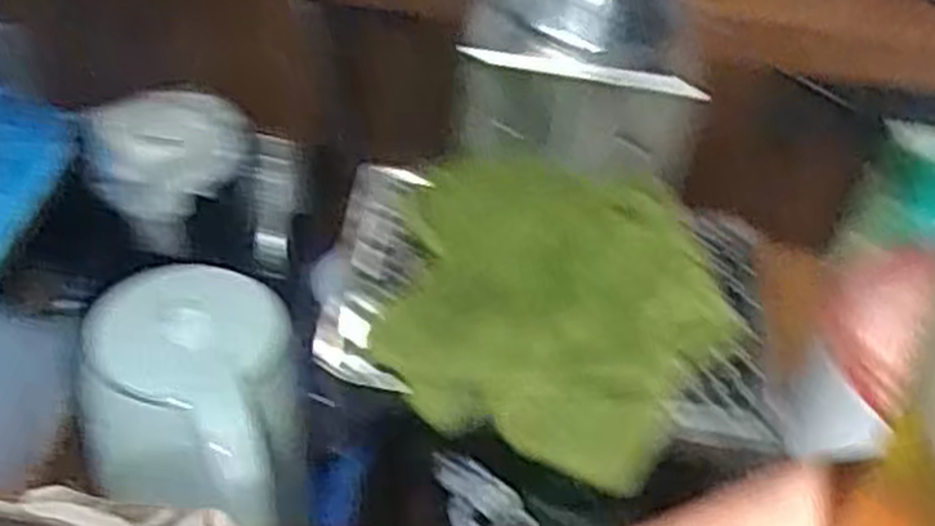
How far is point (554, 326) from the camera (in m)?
0.487
